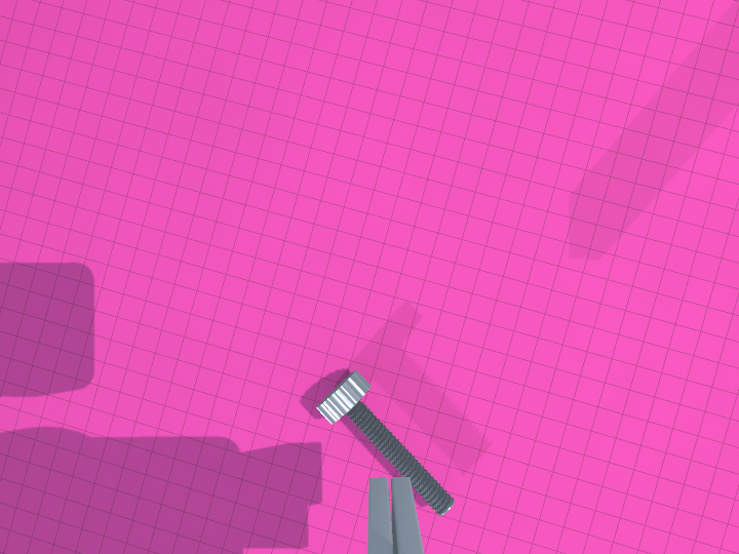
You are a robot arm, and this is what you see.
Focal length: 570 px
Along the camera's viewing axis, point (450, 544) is 20.5 centimeters out.
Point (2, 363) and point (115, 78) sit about 11.7 centimeters from each other.
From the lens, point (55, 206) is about 21.6 centimeters away.
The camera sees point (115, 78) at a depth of 21.5 centimeters.
